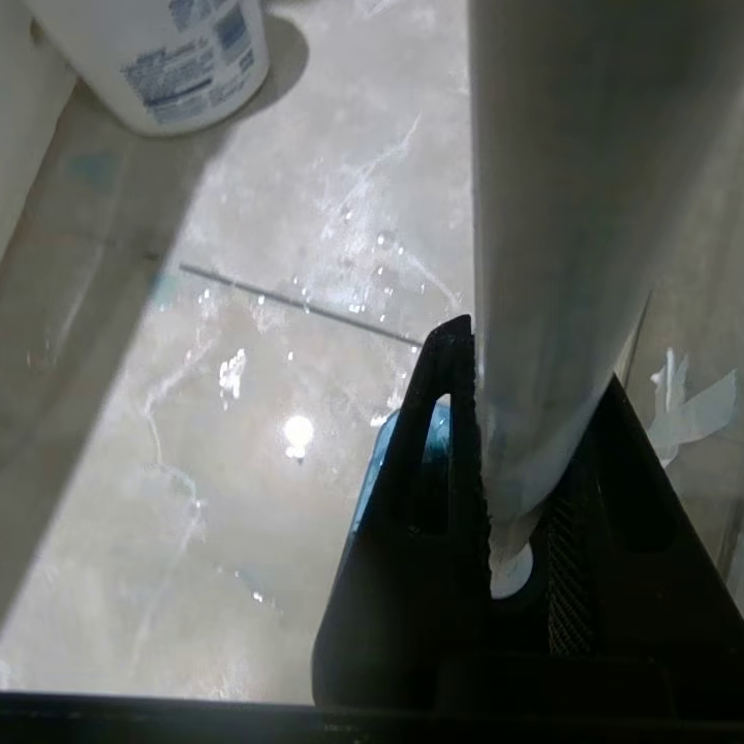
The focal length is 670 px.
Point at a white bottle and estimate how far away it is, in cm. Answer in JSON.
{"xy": [166, 55], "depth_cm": 31.3}
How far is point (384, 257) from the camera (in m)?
0.391
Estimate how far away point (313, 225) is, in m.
0.388
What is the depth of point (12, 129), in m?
0.347
